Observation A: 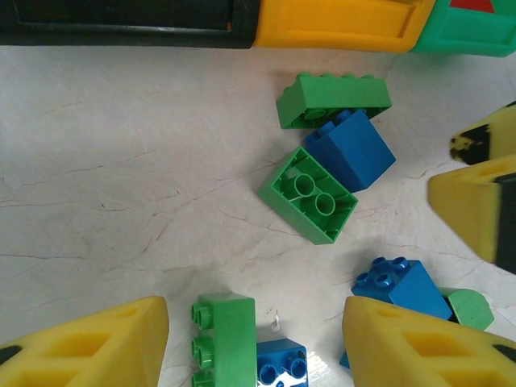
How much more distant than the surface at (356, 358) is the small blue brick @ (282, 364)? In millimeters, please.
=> about 69 mm
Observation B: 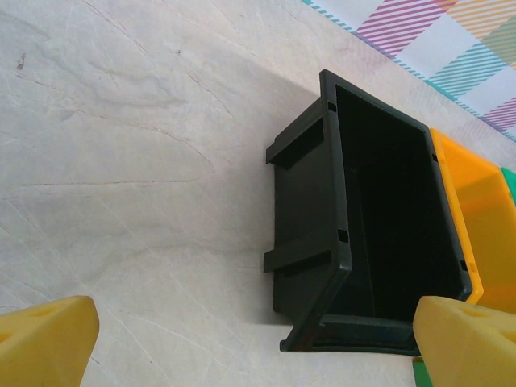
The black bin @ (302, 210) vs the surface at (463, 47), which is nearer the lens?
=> the black bin @ (302, 210)
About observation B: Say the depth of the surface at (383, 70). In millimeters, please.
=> about 453 mm
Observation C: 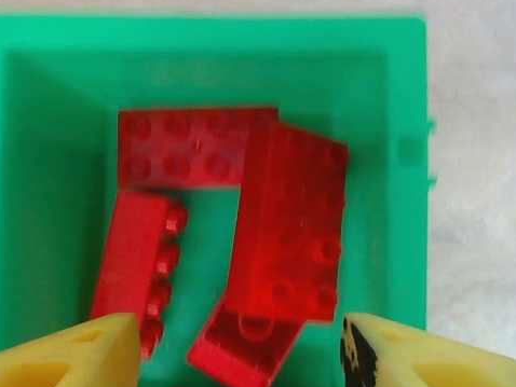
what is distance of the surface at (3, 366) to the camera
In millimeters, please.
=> about 67 mm
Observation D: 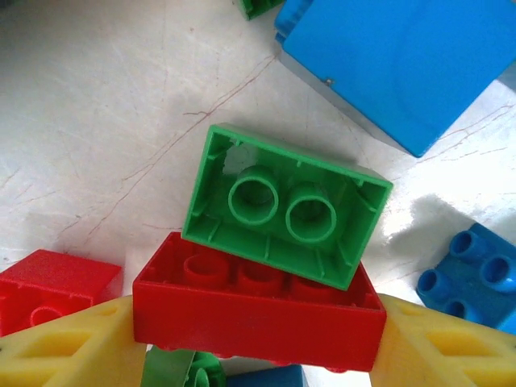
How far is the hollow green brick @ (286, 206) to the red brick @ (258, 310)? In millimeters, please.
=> about 29 mm
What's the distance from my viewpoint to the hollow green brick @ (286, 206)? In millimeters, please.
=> about 90 mm
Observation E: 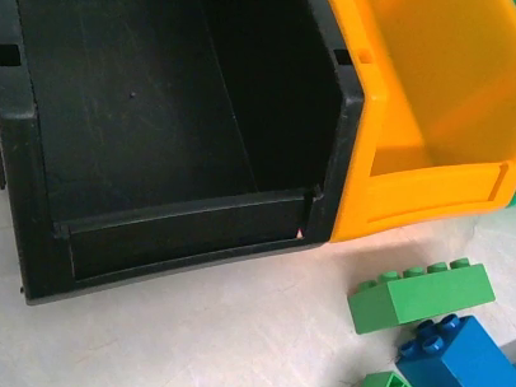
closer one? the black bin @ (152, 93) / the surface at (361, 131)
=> the surface at (361, 131)
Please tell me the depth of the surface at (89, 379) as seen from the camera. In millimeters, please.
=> about 181 mm
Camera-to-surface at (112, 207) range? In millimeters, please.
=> about 208 mm
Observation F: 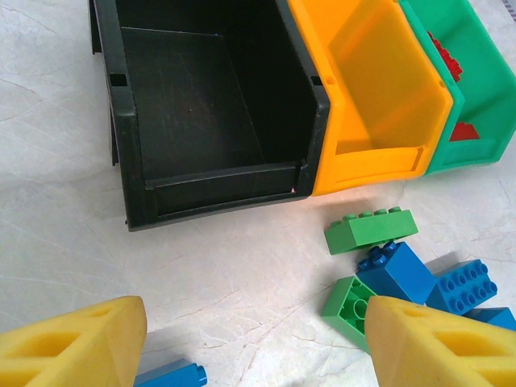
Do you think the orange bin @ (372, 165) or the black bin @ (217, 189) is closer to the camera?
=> the black bin
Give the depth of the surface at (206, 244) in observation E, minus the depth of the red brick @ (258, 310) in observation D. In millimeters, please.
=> 104 mm
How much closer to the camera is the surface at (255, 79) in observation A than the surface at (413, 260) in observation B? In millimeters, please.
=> 38 mm
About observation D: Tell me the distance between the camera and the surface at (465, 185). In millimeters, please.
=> about 100 mm
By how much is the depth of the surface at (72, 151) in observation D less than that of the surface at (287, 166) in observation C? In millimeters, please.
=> 32 mm
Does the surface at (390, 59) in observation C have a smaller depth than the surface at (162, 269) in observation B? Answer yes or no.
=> yes
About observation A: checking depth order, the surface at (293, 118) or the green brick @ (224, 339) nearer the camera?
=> the green brick @ (224, 339)
